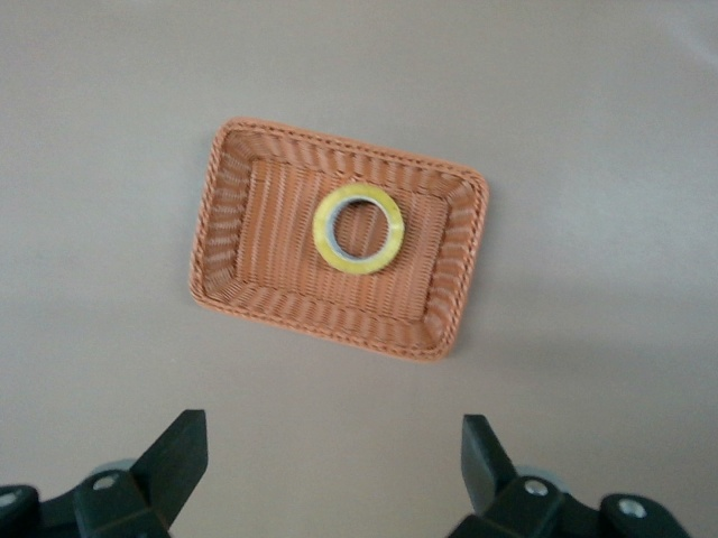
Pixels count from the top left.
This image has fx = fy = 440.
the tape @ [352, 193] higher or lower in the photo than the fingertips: higher
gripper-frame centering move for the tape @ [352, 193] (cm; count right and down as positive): [-0.3, -13.0]
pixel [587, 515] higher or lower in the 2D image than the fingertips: lower
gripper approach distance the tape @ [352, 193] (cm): 40.0
